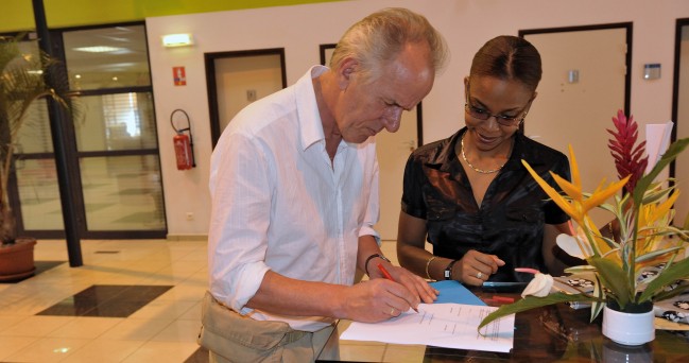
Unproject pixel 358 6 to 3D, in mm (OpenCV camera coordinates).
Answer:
(154, -1951, 5941)

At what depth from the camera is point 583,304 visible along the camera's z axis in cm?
132

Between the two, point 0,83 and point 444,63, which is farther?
point 0,83

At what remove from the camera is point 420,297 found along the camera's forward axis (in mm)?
1382

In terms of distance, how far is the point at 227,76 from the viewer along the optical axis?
6.54 metres

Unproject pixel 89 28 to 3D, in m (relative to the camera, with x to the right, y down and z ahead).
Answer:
(-3.24, -1.95, 6.75)

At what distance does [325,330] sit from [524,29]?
5125mm

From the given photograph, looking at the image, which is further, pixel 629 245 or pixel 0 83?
pixel 0 83

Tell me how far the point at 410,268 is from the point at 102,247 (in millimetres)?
5931

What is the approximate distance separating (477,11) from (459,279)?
4.76 m

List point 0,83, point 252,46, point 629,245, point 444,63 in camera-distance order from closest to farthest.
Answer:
point 629,245 < point 444,63 < point 0,83 < point 252,46

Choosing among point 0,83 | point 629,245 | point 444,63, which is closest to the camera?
point 629,245

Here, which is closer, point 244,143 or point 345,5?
point 244,143

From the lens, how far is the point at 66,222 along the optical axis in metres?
5.76

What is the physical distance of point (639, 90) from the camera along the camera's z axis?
5477 mm

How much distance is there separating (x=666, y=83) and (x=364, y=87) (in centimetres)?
533

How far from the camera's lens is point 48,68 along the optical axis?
215 inches

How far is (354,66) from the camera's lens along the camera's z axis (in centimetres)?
126

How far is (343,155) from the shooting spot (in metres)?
1.55

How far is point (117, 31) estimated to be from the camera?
677 cm

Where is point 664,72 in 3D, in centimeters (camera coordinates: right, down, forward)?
(325, -111, 541)

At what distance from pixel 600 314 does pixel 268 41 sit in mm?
5557

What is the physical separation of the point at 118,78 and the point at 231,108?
5.22 feet
